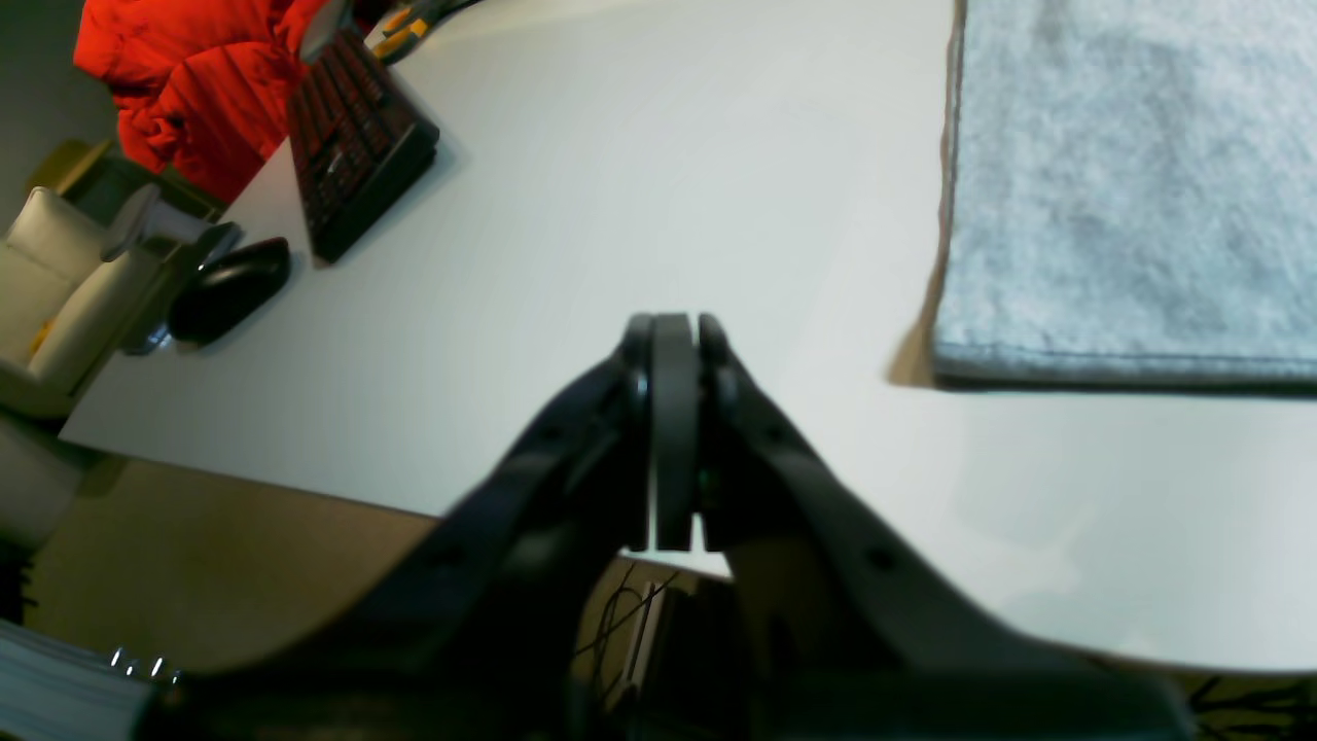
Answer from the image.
Please, the length of the mouse?
About 4.3 in.
Tell me the distance between the camera and the black keyboard.
About 16.4 in.
Do you know how wide the mouse is?
About 1.9 in.
Compute the norm of the vector from the mouse at (228, 288) to the black keyboard at (355, 145).
About 5.5 in.
